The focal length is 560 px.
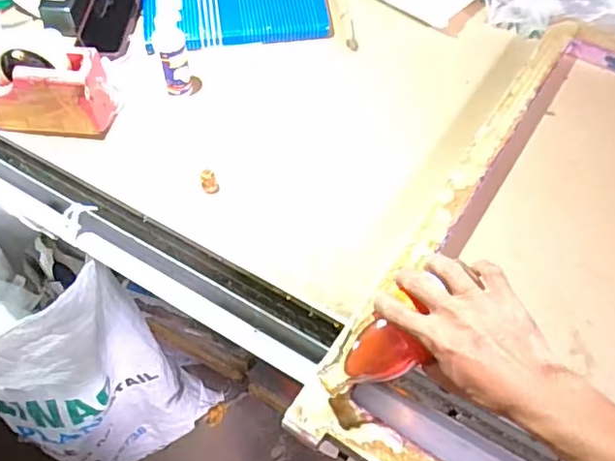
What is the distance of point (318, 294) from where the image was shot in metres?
0.639

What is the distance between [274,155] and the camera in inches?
32.68

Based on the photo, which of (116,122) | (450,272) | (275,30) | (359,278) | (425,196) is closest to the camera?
(450,272)

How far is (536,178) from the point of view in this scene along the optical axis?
2.461ft

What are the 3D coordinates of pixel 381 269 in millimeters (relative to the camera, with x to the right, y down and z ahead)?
(81, 44, 634)

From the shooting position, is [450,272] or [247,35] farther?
[247,35]

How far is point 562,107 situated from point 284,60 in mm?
398

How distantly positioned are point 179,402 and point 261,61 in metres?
0.745

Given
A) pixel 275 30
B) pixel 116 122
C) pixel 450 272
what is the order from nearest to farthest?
pixel 450 272, pixel 116 122, pixel 275 30

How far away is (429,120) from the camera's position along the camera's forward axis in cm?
82.7

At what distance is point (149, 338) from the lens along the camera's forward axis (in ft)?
3.253

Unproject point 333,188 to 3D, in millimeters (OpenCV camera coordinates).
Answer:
(35, -59, 789)

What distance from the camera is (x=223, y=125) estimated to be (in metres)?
0.816

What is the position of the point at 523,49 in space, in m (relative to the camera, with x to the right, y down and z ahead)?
(0.309, -0.260, 0.839)

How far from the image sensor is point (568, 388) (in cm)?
42.2

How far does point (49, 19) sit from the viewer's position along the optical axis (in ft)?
2.735

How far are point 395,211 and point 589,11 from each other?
1.532 feet

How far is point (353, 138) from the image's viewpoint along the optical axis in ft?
2.745

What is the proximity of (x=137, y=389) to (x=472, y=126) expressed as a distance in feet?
2.545

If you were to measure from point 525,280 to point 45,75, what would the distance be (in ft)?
2.039

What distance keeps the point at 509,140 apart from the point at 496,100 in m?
0.077

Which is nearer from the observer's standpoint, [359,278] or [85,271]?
[359,278]

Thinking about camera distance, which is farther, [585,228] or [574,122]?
[574,122]
